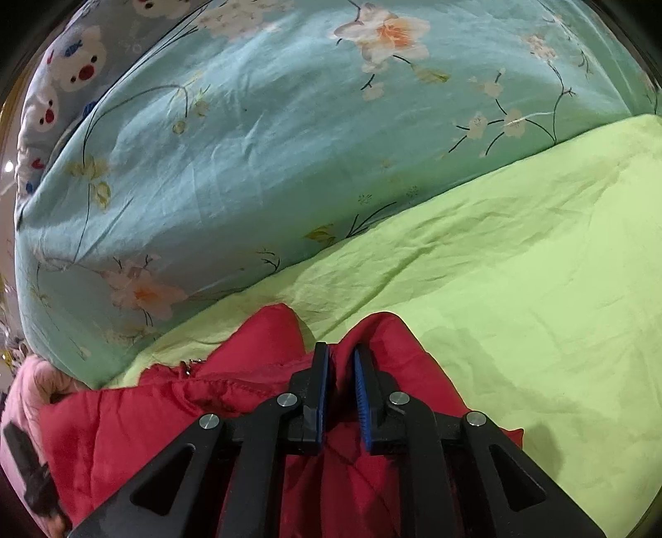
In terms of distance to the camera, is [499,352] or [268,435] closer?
[268,435]

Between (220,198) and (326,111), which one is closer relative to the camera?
(326,111)

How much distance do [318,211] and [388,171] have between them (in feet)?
0.198

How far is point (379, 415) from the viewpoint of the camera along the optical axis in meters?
0.074

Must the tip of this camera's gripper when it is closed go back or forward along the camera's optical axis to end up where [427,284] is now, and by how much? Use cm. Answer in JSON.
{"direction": "forward", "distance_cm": 5.0}

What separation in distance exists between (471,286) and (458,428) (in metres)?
0.119

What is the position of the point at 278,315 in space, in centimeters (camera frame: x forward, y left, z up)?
(19.8, 4.5, -2.6)

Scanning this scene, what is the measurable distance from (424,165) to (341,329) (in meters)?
0.146

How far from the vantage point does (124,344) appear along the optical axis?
28.2cm

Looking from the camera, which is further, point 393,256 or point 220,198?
point 393,256

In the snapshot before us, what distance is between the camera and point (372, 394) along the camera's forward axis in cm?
8.3

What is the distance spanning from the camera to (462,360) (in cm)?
14.4

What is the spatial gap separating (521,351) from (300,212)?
182mm

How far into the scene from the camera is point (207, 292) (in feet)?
0.769

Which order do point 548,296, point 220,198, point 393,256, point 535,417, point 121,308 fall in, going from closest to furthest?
point 535,417
point 548,296
point 220,198
point 393,256
point 121,308

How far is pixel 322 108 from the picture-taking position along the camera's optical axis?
140mm

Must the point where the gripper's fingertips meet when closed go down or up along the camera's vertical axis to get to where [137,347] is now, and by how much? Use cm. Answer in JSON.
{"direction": "down", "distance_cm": 6.0}

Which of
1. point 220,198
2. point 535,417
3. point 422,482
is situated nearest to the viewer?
point 422,482

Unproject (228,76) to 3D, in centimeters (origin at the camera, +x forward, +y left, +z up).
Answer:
(12.0, 7.3, 14.2)

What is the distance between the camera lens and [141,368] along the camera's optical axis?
0.289 m

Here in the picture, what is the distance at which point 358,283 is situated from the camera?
7.87 inches

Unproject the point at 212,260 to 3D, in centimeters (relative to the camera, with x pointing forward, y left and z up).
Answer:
(20.3, 10.7, 1.9)

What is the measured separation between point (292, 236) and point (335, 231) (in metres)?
0.035

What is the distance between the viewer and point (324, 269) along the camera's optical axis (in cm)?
21.0

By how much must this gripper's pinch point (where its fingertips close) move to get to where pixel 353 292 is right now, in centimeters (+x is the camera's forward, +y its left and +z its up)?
(7.3, -1.3, 2.9)

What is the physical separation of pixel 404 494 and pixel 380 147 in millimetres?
187

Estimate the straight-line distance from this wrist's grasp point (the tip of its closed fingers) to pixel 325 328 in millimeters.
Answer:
84
